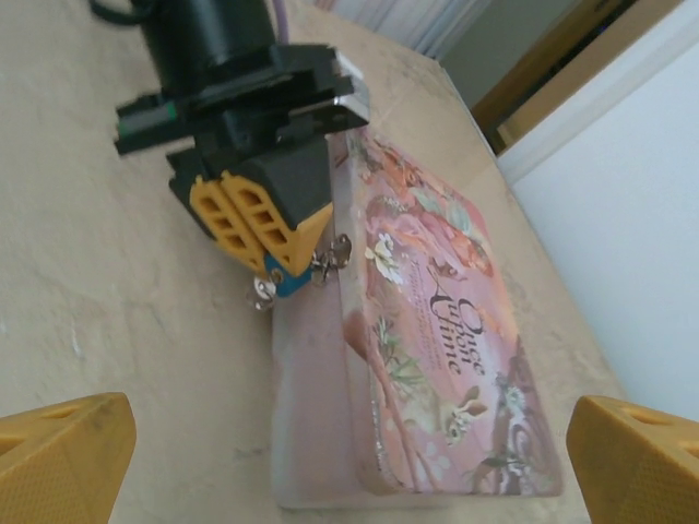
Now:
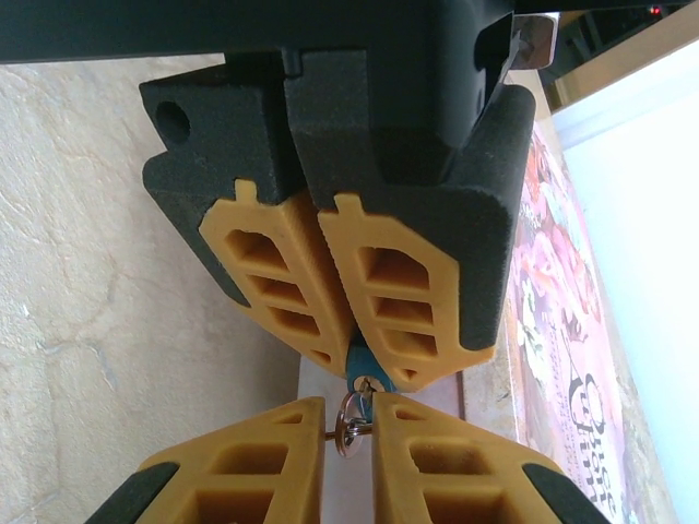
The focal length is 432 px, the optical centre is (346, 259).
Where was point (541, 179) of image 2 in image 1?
[409, 185]
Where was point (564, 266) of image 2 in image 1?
[436, 235]
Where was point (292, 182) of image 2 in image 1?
[207, 170]
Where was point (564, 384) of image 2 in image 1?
[424, 293]
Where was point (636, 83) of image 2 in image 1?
[559, 116]
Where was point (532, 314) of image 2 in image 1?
[388, 250]
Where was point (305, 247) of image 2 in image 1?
[217, 194]
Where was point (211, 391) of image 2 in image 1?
[218, 334]
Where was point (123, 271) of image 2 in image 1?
[163, 269]
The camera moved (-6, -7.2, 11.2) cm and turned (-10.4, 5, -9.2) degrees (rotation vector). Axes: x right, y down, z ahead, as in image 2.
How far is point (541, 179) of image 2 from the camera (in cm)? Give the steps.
Match in image 1: (409, 185)
Lens distortion: small
Corrected for the turn = (409, 185) rotated by (10.4, -5, 9.2) degrees = (391, 111)
Shift in x = 391 - 541 = -150 px
Pixels from centre = 391 - 346 = 45 px
Depth = (focal length * move right - pixels from centre * move ahead) / shift = (432 * (-6) - 45 * 11.2) / (-150) = (-2592 - 504) / (-150) = -3096 / (-150) = 20.6 cm
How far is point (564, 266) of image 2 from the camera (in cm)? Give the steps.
Match in image 1: (436, 235)
Lens distortion: small
Corrected for the turn = (436, 235) rotated by (10.4, -5, 9.2) degrees = (408, 168)
Shift in x = 408 - 564 = -156 px
Pixels from centre = 408 - 346 = 62 px
Depth = (focal length * move right - pixels from centre * move ahead) / shift = (432 * (-6) - 62 * 11.2) / (-156) = (-2592 - 694.4) / (-156) = -3286.4 / (-156) = 21.1 cm
